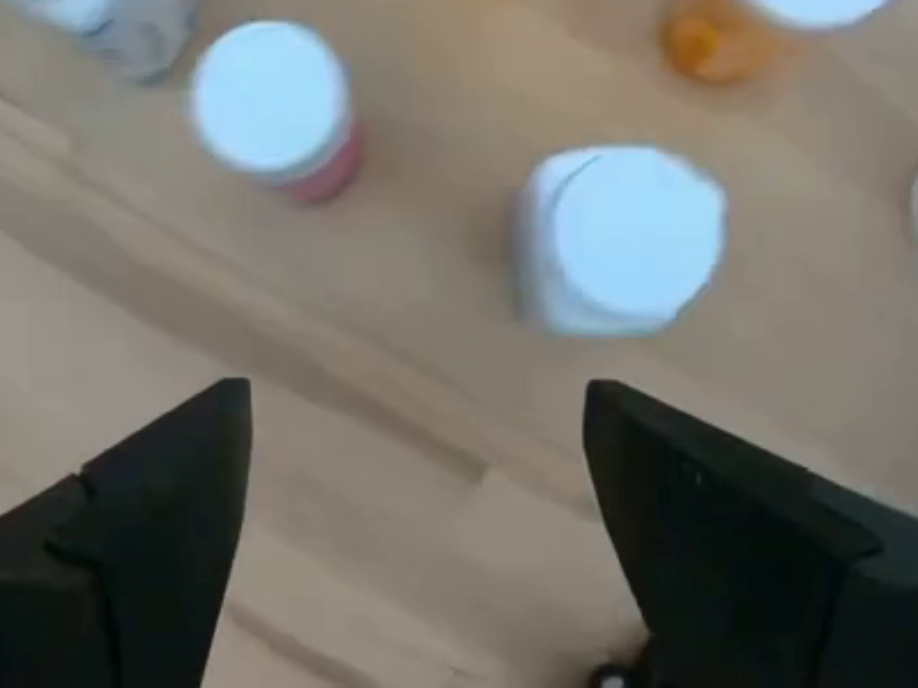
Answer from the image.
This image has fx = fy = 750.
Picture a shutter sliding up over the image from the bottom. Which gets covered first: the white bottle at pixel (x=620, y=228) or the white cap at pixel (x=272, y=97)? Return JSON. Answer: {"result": "the white bottle"}
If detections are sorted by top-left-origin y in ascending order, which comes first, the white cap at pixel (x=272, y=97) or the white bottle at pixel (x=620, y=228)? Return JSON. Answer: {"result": "the white cap"}
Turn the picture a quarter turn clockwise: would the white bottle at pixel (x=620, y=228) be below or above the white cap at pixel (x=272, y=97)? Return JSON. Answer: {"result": "below"}
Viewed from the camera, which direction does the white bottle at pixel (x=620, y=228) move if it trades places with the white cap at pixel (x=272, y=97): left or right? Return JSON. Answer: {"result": "left"}
